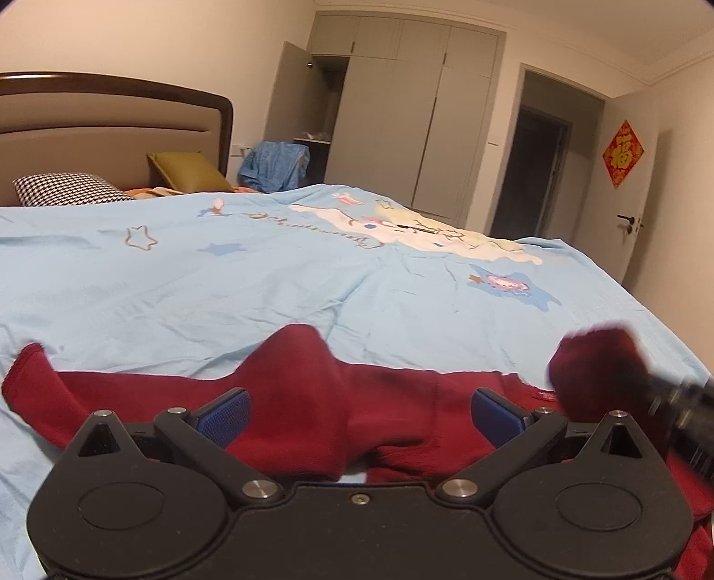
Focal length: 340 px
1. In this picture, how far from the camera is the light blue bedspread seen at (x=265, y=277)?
0.56 m
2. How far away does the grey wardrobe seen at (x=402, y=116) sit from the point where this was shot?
2.64 m
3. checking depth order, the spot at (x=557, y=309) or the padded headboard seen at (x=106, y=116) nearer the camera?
the spot at (x=557, y=309)
